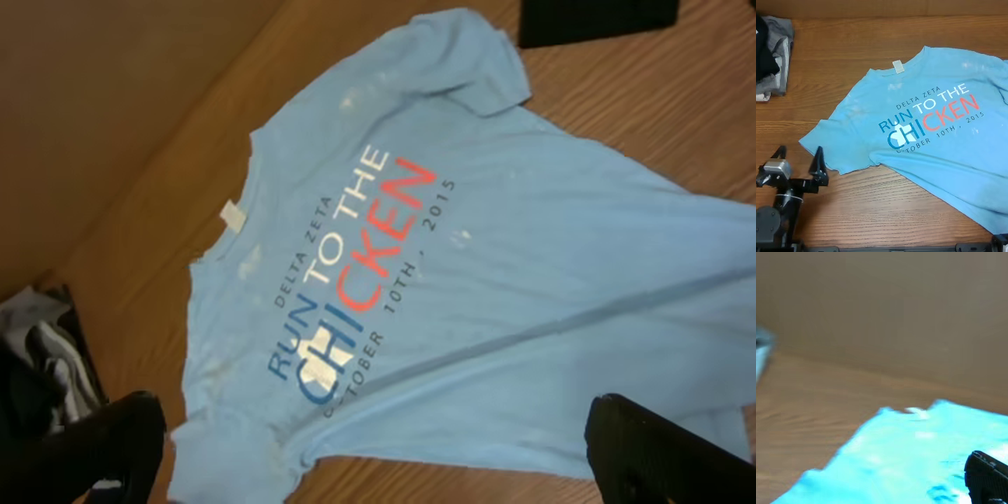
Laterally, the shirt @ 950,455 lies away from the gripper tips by 16.6 centimeters right.
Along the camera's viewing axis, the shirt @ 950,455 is 40.9 centimeters out.
